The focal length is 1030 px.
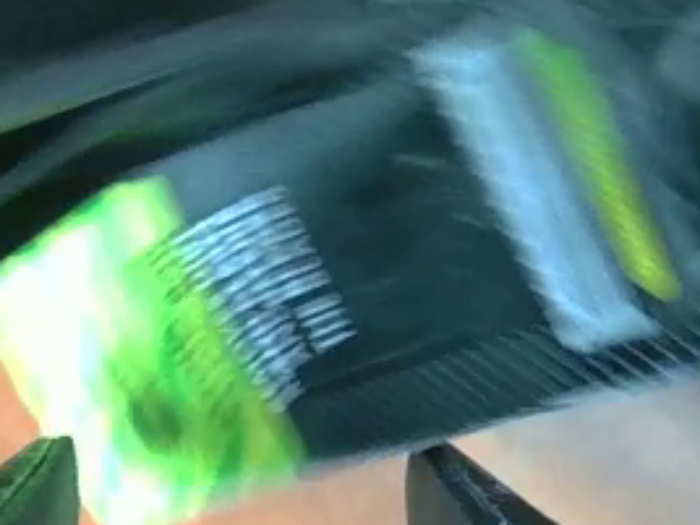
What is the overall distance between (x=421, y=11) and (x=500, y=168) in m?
0.019

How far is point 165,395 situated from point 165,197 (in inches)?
1.21

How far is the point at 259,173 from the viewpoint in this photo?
12.8cm

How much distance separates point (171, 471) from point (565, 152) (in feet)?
0.254

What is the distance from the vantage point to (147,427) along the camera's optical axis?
5.95 inches

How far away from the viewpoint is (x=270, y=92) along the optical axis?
100mm

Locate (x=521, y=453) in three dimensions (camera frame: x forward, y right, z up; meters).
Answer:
(0.187, 0.030, -0.034)

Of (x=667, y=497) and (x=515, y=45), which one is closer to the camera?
(x=515, y=45)

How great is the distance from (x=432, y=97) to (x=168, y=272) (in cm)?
4.5

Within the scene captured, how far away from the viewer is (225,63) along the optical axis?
0.083 meters

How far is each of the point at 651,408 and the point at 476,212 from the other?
7.2cm

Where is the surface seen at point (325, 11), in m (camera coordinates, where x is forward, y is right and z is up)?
(0.090, -0.002, 0.021)

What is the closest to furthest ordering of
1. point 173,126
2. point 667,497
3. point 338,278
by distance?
point 173,126, point 338,278, point 667,497

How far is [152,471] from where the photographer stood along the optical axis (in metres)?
0.154

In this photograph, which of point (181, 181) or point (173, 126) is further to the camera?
point (181, 181)

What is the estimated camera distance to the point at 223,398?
0.143 m

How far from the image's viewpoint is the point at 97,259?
0.143 meters

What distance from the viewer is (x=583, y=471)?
182 mm

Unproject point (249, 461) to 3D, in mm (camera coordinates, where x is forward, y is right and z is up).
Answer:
(146, -15, -29)

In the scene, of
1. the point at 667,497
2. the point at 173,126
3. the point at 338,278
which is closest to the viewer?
the point at 173,126

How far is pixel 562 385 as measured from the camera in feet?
0.397

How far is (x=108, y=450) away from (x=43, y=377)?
1.5 centimetres
